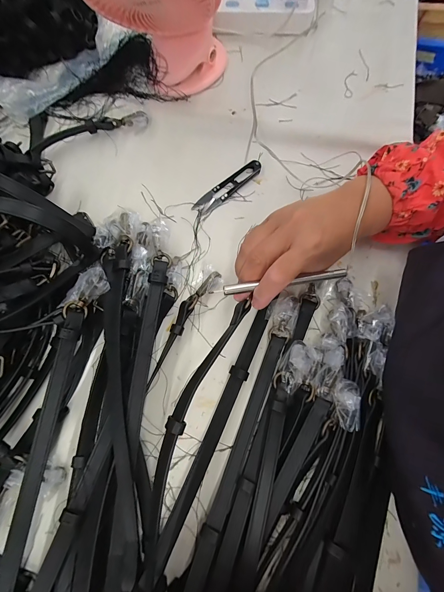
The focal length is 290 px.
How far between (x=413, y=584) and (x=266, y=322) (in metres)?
0.271

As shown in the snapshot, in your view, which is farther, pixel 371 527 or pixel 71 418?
pixel 71 418

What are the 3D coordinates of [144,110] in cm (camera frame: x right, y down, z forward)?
(-10.2, -24.2, 37.4)

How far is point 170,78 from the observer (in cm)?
37.5

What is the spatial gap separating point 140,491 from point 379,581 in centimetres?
23.9

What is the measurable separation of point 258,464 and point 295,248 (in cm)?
21.4

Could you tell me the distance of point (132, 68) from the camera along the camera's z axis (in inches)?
15.35

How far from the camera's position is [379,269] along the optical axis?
13.44 inches

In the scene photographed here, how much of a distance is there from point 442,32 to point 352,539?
1.297 m

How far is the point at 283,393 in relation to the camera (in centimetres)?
30.0

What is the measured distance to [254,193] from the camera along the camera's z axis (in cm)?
36.6

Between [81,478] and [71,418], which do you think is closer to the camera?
[81,478]

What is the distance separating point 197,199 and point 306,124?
17.5cm

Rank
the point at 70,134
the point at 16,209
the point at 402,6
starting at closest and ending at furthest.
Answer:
the point at 16,209, the point at 70,134, the point at 402,6

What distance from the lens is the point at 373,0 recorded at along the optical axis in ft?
1.398

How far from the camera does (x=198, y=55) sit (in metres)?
0.365

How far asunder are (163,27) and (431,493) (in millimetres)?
510

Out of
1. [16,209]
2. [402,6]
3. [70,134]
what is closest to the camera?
[16,209]

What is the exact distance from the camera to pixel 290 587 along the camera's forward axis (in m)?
0.266

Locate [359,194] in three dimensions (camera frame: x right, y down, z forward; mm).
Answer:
(134, -99, 278)

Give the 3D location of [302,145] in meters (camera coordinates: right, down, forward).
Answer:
(0.105, -0.196, 0.373)

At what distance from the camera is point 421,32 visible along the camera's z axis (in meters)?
0.862

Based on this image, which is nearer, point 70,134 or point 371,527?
point 371,527
